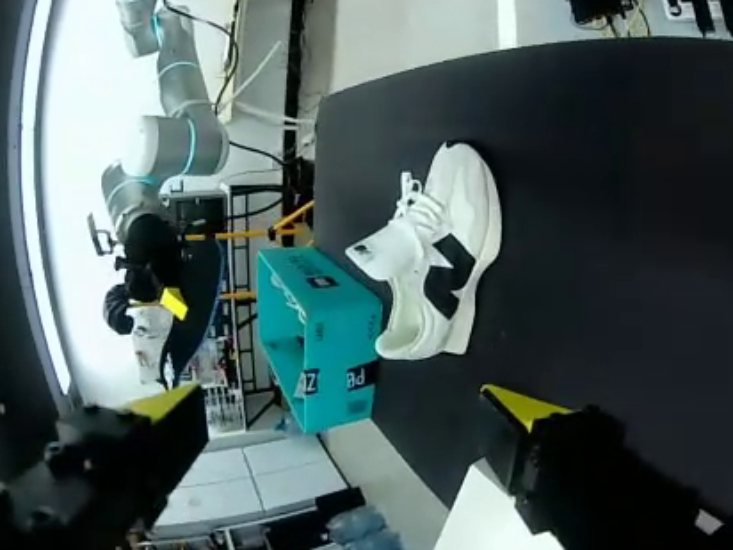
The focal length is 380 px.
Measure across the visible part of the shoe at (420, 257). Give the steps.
Real size ≈ 28.1 cm
Edges: (387, 356), (458, 145)
Size in the image = √((458 − 387)² + (356 − 145)²) = 223 px
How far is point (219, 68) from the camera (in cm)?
301.2
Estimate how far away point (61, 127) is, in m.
2.479
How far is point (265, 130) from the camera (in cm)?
336.1
